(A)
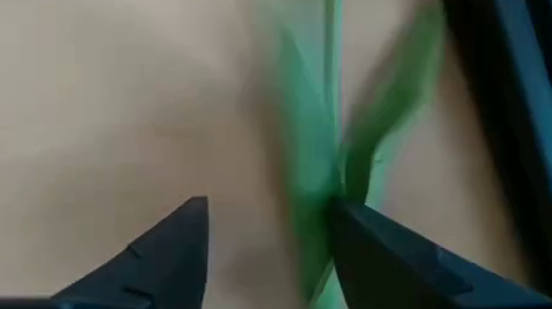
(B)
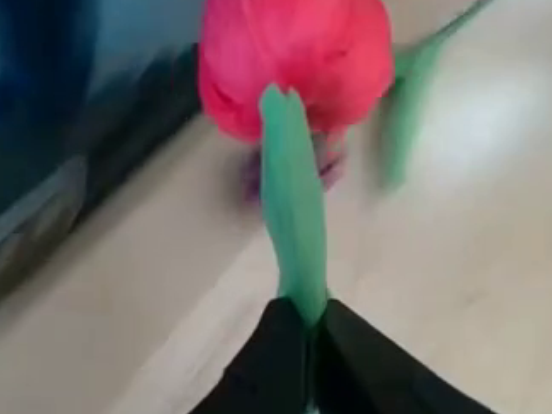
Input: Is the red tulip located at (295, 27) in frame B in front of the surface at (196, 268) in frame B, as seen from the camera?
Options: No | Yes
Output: Yes
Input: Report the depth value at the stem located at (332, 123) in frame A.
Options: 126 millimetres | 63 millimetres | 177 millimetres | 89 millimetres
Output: 126 millimetres
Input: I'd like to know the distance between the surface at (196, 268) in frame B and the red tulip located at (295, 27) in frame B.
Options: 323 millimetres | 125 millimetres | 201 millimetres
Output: 125 millimetres
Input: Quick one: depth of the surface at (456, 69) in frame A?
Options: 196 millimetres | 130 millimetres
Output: 130 millimetres
